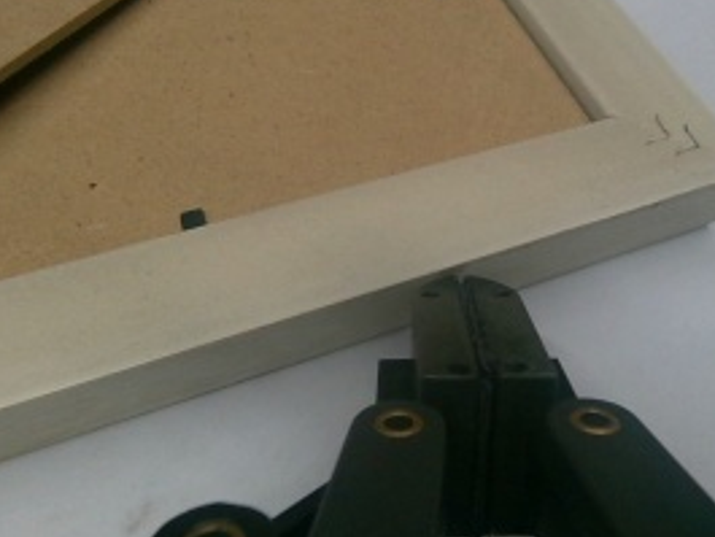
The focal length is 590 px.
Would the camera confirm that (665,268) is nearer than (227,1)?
Yes

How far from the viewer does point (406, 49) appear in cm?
14.8

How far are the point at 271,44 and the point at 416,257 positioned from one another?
0.249ft

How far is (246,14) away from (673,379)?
13.2 centimetres

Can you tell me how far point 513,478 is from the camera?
7.3 cm

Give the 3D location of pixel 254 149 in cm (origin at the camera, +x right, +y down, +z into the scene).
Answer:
(-2.2, -2.6, 13.3)

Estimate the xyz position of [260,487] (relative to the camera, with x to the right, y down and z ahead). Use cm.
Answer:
(-1.6, 3.7, 10.1)

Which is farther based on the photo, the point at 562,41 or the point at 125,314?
the point at 562,41

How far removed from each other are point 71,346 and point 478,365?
6.3cm

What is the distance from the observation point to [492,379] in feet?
0.237

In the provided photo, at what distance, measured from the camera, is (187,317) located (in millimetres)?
97

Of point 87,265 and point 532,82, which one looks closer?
point 87,265

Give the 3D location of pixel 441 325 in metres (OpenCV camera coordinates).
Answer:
(0.012, 0.008, 0.082)

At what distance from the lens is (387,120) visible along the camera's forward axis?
0.137 metres

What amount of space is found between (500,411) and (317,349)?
0.047 metres

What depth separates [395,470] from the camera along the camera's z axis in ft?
0.198

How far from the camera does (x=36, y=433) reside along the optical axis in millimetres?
99

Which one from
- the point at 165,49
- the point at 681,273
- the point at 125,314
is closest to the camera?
the point at 125,314

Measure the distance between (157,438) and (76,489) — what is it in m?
0.014

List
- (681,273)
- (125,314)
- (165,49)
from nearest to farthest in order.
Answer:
(125,314)
(681,273)
(165,49)

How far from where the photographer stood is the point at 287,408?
10.8 centimetres

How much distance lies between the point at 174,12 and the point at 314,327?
0.317ft

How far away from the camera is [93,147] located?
0.132 m
